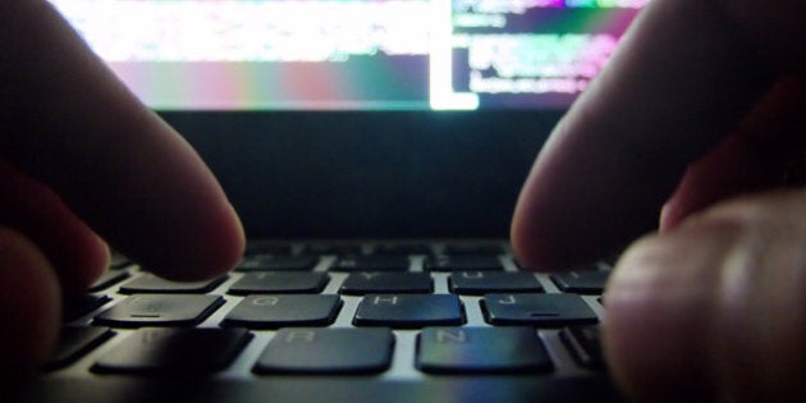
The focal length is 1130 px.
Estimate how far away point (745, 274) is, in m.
0.102
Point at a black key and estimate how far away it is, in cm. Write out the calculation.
Pixel: (174, 352)
Edge pixels: (95, 363), (251, 338)
Apparent size = √((251 - 95)² + (363 - 338)²) = 158 px
Physical size ≈ 1.9 cm
Distance = focal length · physical size / apparent size = 1130 · 1.9 / 158 = 13.6 cm
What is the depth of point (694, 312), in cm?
10.5
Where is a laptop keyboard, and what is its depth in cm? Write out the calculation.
Pixel: (342, 315)
Edge pixels: (65, 323), (599, 307)
Apparent size = √((599 - 65)² + (323 - 307)²) = 534 px
Physical size ≈ 7.1 cm
Distance = focal length · physical size / apparent size = 1130 · 7.1 / 534 = 15.0 cm
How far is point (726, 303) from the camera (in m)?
0.102
